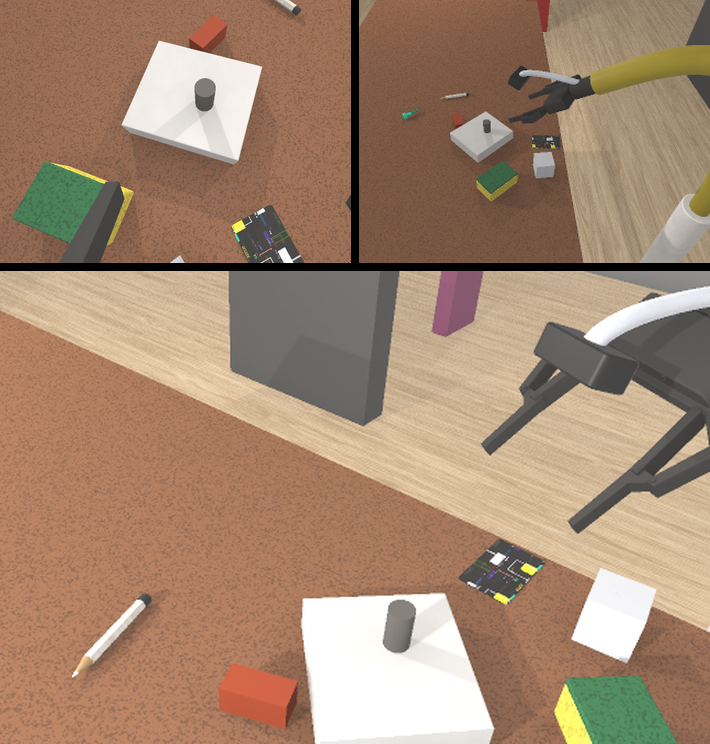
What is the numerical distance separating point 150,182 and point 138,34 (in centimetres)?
22.3

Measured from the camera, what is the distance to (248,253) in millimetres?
211

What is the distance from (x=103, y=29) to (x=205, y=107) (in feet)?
0.732

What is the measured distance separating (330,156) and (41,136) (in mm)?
369

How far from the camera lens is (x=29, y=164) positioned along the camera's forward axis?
274mm

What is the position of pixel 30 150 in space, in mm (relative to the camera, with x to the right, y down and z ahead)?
(-183, 24, 280)

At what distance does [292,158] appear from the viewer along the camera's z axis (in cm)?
23.3

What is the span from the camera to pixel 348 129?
234mm

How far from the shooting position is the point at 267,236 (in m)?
0.213

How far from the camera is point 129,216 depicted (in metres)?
0.240

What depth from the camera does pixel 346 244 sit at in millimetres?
200

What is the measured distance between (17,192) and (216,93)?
0.269 metres

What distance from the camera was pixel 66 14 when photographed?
34.3cm

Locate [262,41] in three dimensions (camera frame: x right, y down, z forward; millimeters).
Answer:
(132, -135, 286)

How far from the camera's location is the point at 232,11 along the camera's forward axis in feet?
1.012

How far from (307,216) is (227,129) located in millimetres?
136

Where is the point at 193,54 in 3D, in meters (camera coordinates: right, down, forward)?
(0.025, -0.099, 0.255)
